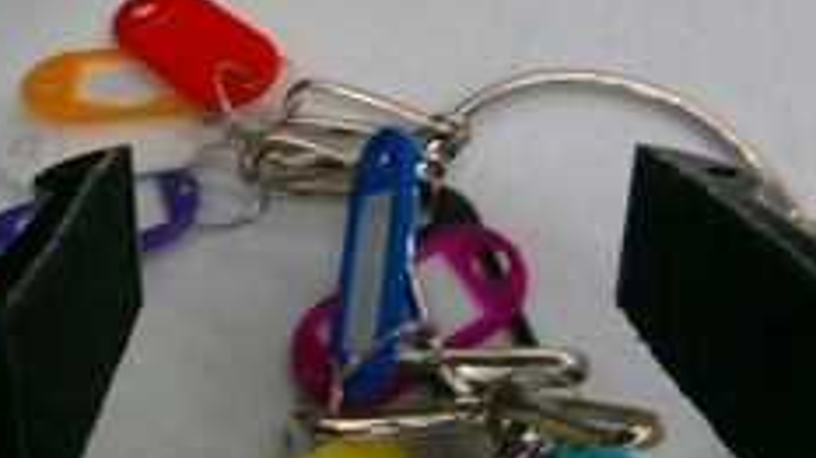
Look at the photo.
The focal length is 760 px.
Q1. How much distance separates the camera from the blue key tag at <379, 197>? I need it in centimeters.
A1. Depth: 13.4 cm.

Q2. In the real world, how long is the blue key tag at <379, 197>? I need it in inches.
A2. About 1.8 in.

